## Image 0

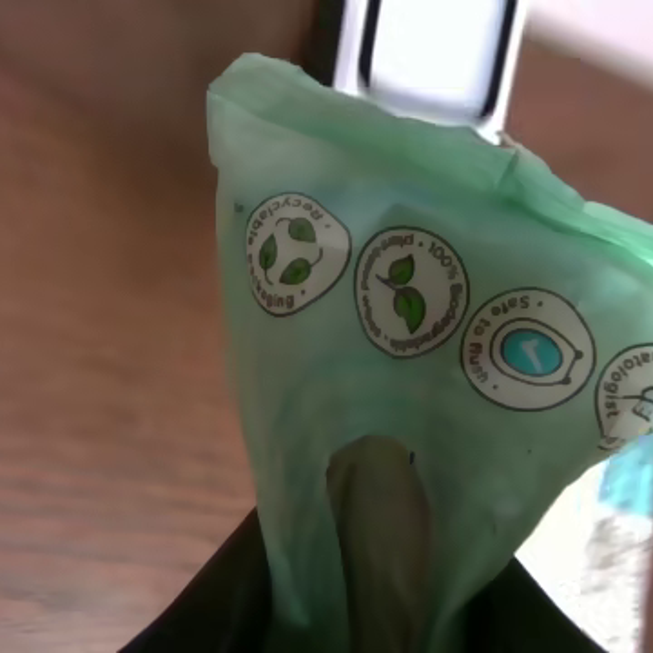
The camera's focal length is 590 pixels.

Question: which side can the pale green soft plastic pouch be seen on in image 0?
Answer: Right.

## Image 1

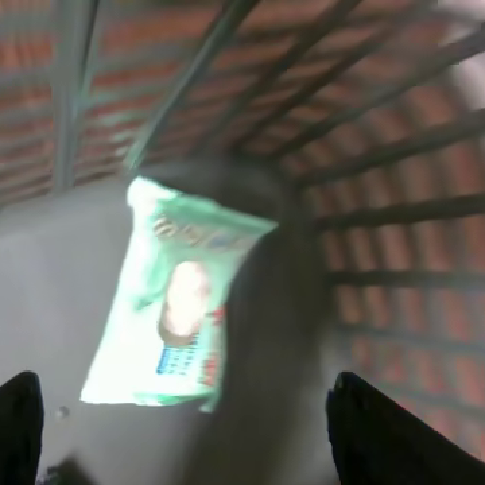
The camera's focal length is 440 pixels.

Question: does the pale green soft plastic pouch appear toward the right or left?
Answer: Left.

